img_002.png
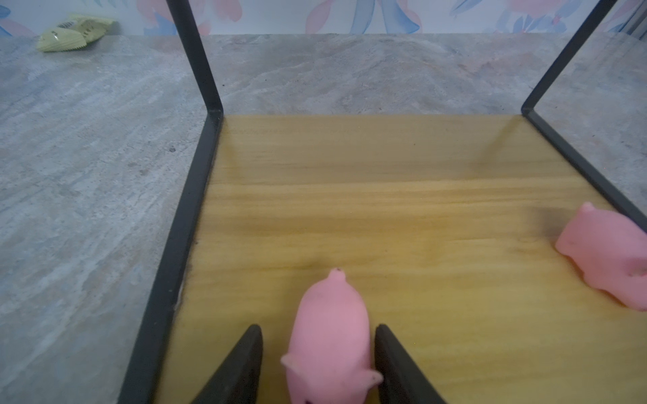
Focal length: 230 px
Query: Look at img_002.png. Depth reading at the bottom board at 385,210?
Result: Roughly 143 millimetres.
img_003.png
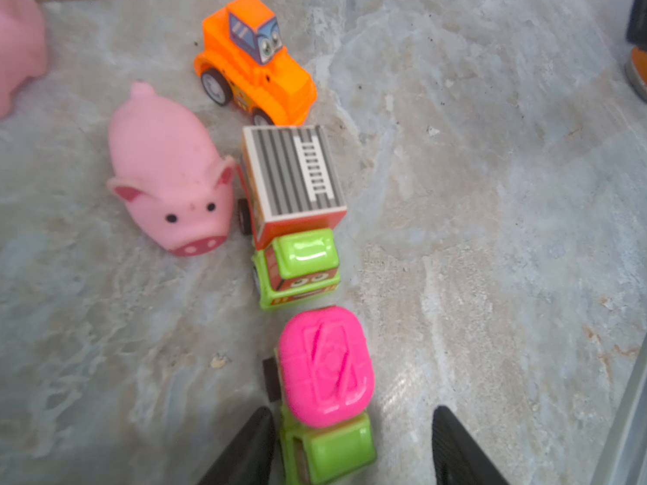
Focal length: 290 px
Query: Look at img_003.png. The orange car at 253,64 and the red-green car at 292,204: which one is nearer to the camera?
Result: Looks like the red-green car.
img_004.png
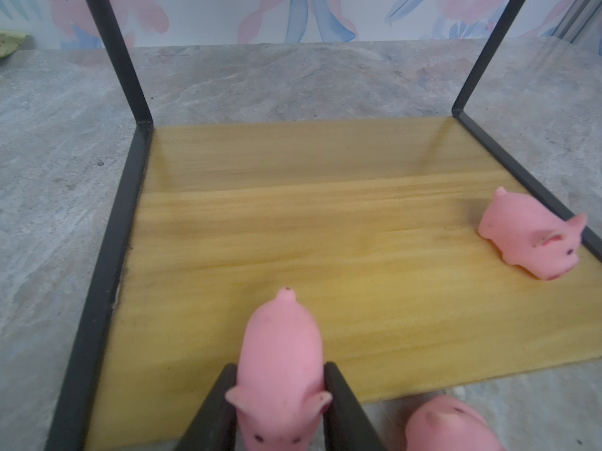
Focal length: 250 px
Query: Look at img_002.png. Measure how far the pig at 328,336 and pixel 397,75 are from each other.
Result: Around 284 millimetres.
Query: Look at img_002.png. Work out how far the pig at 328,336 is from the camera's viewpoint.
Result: It's 80 millimetres away.
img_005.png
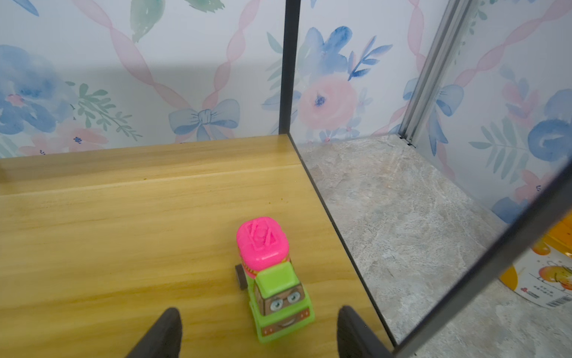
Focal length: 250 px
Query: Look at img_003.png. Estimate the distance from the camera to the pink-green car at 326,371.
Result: It's about 77 millimetres away.
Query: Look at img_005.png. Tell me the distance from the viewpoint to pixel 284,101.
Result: Approximately 252 millimetres.
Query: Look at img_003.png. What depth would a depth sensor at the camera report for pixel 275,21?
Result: That's 112 millimetres.
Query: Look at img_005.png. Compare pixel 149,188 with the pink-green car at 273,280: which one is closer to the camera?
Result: The pink-green car at 273,280 is in front.
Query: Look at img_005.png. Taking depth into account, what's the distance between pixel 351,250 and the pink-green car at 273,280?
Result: approx 294 millimetres
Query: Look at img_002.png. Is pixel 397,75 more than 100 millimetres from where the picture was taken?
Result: Yes
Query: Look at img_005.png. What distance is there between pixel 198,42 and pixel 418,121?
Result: roughly 544 millimetres
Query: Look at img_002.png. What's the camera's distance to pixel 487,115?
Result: Its depth is about 209 millimetres.
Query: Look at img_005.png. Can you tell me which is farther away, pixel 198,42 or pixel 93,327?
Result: The farther one is pixel 198,42.
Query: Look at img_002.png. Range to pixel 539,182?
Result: Maybe 163 millimetres.
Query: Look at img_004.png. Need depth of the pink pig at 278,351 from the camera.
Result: Approximately 81 millimetres.
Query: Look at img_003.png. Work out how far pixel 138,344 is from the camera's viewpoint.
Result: Maybe 98 millimetres.
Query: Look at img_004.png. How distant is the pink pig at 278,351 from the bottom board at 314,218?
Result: The distance is about 91 millimetres.
